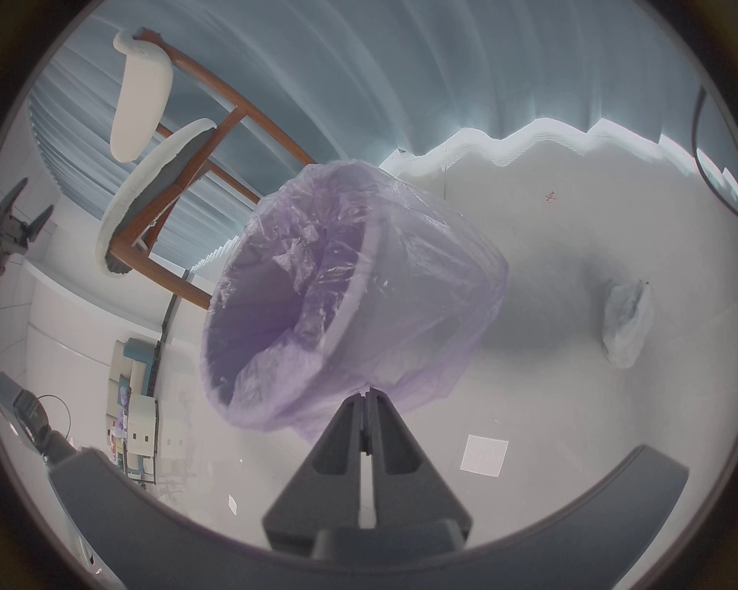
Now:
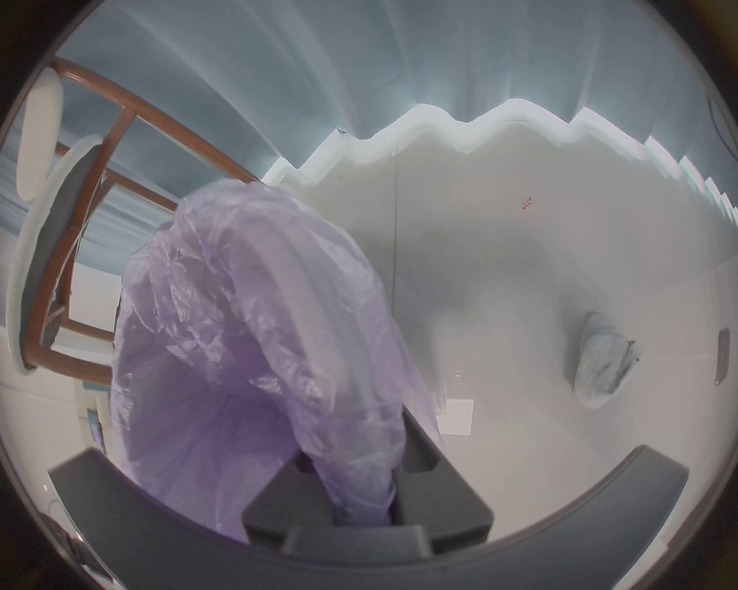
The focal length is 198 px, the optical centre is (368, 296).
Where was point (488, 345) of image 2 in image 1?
[520, 306]
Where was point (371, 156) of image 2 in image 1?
[426, 170]
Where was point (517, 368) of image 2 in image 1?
[548, 327]
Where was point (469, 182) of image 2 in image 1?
[504, 185]
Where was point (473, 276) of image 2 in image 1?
[506, 252]
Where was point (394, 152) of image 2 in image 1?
[444, 166]
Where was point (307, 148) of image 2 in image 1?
[374, 163]
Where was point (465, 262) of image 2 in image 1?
[500, 242]
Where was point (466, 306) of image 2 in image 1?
[501, 275]
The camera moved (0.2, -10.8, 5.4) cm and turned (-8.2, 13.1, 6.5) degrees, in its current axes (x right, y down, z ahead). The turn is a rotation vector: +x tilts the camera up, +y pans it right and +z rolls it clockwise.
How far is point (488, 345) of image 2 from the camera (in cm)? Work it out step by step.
In image 1: (520, 306)
Lens distortion: too large to triangulate
Depth: about 22.7 cm
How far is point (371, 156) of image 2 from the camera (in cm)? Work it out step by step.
In image 1: (426, 170)
Lens distortion: too large to triangulate
Depth: about 38.3 cm
